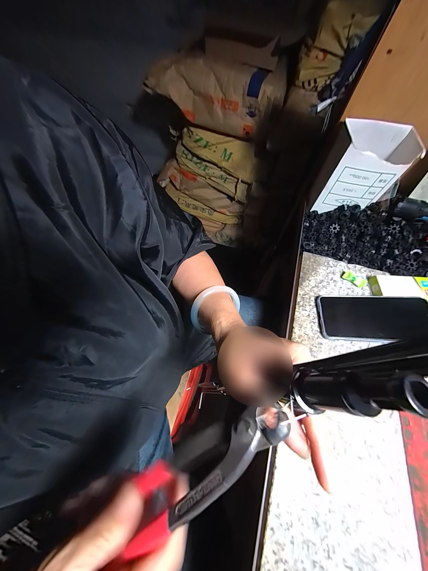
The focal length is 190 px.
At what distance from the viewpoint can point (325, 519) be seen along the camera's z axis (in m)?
0.209

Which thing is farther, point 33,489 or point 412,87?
point 412,87

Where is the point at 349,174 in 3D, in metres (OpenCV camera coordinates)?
(0.261, -0.214, 0.365)

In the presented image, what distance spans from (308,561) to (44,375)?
323mm

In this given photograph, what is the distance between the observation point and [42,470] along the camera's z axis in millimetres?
175

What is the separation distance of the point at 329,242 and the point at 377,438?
13.12 inches

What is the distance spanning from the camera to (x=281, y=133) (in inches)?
29.10

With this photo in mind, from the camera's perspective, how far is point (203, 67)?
675 mm

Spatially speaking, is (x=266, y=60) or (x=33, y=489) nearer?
(x=33, y=489)

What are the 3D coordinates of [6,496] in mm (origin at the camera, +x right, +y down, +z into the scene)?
(-170, 173, 155)

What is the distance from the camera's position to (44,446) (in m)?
0.178

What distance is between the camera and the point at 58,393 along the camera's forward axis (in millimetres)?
176

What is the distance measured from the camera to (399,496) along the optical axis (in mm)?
220

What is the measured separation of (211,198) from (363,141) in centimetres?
90.6

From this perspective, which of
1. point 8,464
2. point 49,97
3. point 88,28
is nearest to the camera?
point 49,97

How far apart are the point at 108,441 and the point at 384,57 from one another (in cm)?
68.4

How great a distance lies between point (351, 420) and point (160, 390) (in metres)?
0.292

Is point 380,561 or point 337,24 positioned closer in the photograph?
point 380,561

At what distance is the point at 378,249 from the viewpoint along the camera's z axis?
0.394 m

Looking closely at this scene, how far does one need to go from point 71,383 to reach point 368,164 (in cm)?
54.6

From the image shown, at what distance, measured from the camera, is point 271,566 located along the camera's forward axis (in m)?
0.193

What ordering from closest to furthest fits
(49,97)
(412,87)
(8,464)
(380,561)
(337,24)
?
(49,97) → (8,464) → (380,561) → (412,87) → (337,24)

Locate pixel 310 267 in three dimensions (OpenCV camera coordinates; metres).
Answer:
(0.188, -0.034, 0.368)
